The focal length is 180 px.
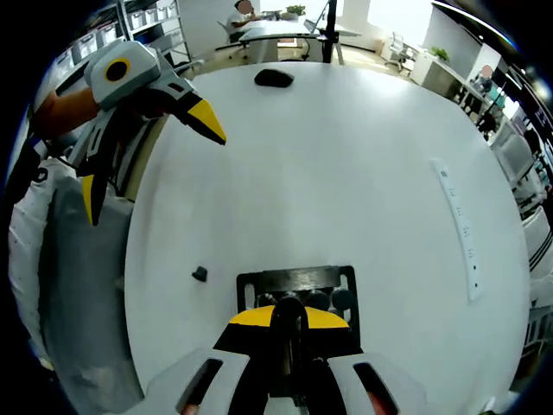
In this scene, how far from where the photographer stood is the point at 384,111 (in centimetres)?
33.3

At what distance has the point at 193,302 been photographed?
0.193m

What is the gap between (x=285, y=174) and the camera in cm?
25.8

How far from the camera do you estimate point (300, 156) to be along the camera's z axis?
0.270 meters

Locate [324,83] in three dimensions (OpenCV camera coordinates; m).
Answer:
(0.105, -0.360, 0.370)

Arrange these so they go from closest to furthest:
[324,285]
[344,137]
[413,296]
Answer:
[324,285], [413,296], [344,137]

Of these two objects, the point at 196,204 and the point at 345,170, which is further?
the point at 345,170

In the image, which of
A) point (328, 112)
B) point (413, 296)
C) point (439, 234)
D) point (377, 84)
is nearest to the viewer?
point (413, 296)

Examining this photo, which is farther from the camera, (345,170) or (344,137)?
(344,137)

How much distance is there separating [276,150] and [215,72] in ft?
1.489

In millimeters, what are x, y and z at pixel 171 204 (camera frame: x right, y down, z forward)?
(-172, -26, 242)

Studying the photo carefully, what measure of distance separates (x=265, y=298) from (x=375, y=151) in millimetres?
291

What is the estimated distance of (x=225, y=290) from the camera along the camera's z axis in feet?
0.654

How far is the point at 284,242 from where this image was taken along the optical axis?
0.222 metres

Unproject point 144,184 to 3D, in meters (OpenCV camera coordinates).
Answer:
(-0.254, -0.067, 0.258)

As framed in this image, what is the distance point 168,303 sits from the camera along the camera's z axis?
7.46 inches

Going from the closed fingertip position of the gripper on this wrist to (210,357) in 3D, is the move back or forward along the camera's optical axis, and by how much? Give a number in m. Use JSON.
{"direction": "back", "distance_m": 0.075}

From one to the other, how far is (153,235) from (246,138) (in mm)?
219

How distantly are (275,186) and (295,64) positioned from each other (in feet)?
1.593

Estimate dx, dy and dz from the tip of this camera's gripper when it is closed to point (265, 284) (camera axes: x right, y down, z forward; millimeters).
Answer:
(-21, -4, 36)

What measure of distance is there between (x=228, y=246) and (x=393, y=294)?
222 millimetres

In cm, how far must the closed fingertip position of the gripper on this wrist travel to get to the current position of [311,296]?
2.4

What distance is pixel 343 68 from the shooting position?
426 mm

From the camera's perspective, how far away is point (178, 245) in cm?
21.9

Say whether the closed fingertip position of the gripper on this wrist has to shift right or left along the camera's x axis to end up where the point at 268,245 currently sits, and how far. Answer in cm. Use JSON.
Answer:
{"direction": "left", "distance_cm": 2.3}

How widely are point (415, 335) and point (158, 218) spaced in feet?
1.361

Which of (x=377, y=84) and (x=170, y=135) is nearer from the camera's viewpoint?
(x=170, y=135)
